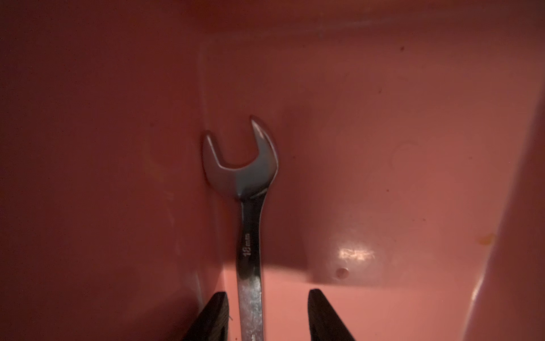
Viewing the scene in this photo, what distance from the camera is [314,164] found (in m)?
0.091

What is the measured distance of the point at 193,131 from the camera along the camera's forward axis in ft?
0.285

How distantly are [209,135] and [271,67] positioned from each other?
4.1cm

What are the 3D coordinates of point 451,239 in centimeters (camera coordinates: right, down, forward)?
(8.6, 2.9, 9.0)

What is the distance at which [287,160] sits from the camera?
93 mm

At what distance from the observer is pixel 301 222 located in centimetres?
10.0

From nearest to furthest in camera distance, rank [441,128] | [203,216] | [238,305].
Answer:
[441,128], [203,216], [238,305]

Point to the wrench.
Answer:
[249, 236]

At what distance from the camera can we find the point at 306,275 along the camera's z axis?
0.353ft

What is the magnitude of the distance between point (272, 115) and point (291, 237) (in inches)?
2.37

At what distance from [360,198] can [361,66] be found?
0.178 ft

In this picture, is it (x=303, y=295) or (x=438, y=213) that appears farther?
(x=303, y=295)

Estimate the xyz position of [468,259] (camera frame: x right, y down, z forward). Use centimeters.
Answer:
(9.5, 3.8, 9.1)

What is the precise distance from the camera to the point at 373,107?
8.0 cm

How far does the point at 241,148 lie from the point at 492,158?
4.08 inches

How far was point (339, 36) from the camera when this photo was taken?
0.247ft

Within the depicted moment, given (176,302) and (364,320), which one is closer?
(176,302)

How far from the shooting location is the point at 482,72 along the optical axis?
0.070 meters
